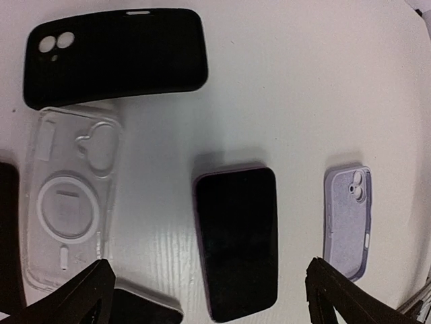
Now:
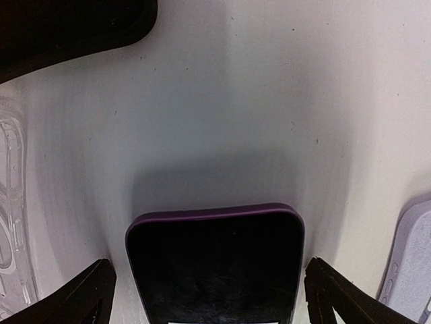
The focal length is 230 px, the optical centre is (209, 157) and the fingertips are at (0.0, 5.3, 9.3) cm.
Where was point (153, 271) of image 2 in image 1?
[207, 204]
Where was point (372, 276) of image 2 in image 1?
[317, 213]
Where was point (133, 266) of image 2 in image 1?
[196, 204]
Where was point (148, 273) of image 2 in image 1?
[204, 207]
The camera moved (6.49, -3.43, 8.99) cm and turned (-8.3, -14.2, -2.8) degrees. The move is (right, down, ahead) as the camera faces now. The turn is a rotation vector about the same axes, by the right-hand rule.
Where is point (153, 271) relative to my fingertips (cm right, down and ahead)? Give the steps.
Same point in image 1: (207, 204)
Lens distortion: noticeable, but triangulation still works here
With the camera's turn undone = (207, 204) rotated by (8.3, 14.2, 2.8) degrees = (263, 172)
Parallax in x = 263 - 153 = 110 px
Pixels from centre = 263 - 209 = 54 px
Depth = (focal length × move right - pixels from centre × move ahead) / parallax = (230 × 6.49 - 54 × 8.99) / 110 = (1492.7 - 485.46) / 110 = 1007.24 / 110 = 9.2 cm
Right of the camera ≈ -2.4 cm
Down from the camera ≈ 5.1 cm
Offset = (right, down, depth) - fingertips = (-2.4, 5.1, 9.2) - (0.0, 5.3, 9.3) = (-2.4, -0.2, -0.1) cm
Between the fingers? maybe
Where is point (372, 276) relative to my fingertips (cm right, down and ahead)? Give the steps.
Same point in image 1: (317, 213)
Lens distortion: too large to triangulate
Depth by eye ≈ 9.9 cm
Right of the camera ≈ 9.7 cm
Down from the camera ≈ 7.0 cm
Offset = (right, down, depth) - fingertips = (9.7, 7.0, 9.9) - (0.0, 5.3, 9.3) = (9.7, 1.7, 0.6) cm
Between the fingers? no
